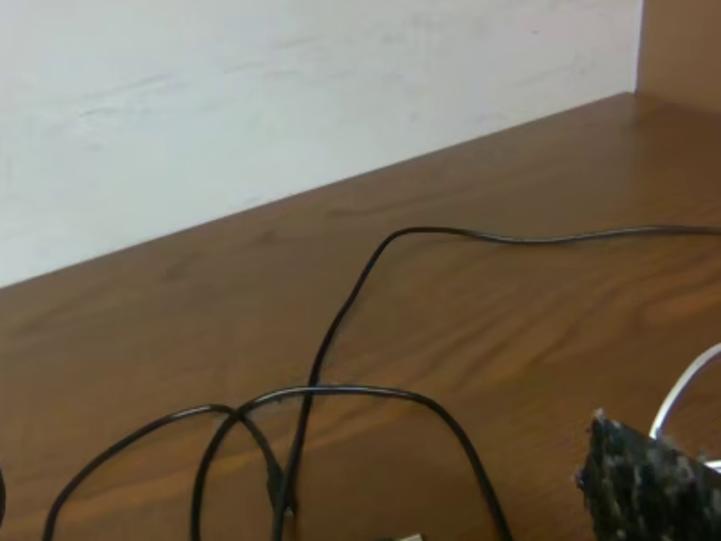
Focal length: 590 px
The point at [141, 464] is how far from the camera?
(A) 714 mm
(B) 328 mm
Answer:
B
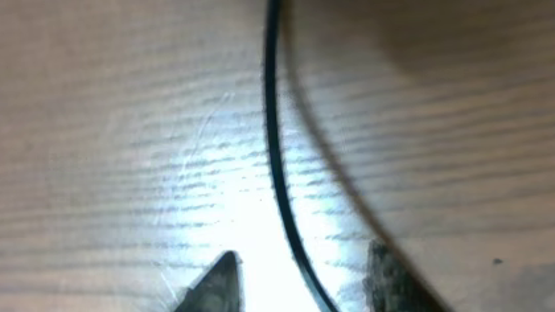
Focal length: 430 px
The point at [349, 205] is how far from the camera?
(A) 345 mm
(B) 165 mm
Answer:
B
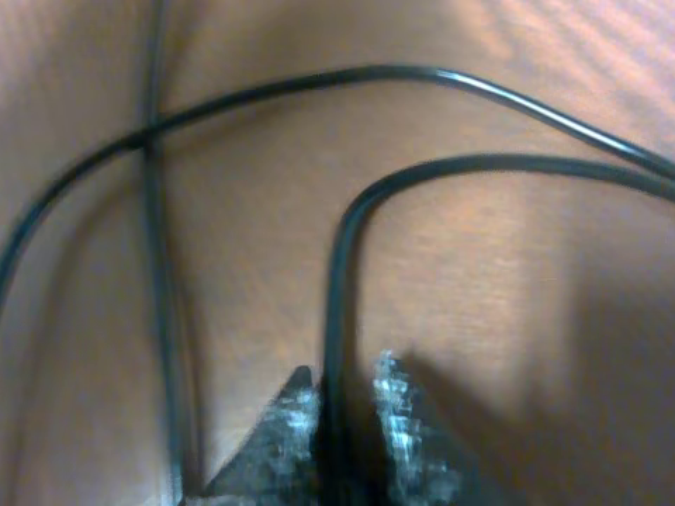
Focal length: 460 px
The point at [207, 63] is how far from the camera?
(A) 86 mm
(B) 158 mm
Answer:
B
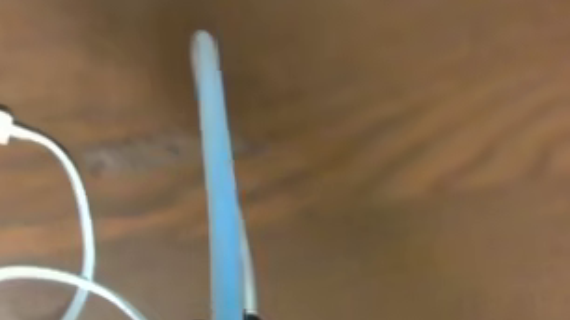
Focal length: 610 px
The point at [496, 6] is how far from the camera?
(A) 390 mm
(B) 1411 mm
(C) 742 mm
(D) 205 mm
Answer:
A
